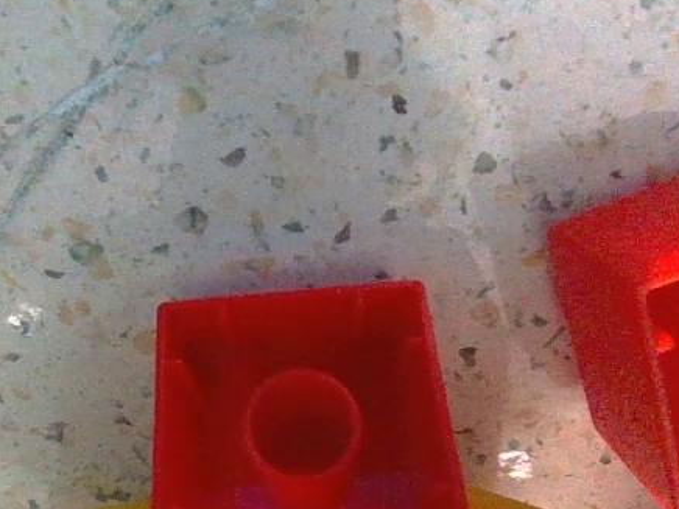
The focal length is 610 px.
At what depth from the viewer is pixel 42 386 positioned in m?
0.078

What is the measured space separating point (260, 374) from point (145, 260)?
2.0 centimetres

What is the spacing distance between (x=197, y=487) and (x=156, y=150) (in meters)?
0.039

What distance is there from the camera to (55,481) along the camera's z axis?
83mm

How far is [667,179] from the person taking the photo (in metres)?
0.079

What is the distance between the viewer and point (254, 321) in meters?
0.070

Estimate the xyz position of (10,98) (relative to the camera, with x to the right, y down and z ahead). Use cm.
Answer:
(-3.7, -1.8, 6.7)

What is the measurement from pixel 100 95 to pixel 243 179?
0.061 ft

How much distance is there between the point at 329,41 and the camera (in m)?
0.069

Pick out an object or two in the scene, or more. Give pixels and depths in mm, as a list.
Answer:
- red lego (306,436): 66 mm

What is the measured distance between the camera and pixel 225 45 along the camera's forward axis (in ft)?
0.223

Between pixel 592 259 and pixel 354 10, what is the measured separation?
1.46 inches

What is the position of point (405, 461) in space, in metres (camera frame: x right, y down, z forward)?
(0.007, 0.023, 0.067)

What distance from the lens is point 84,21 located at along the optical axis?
65 mm

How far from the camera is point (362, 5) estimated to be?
6.8cm
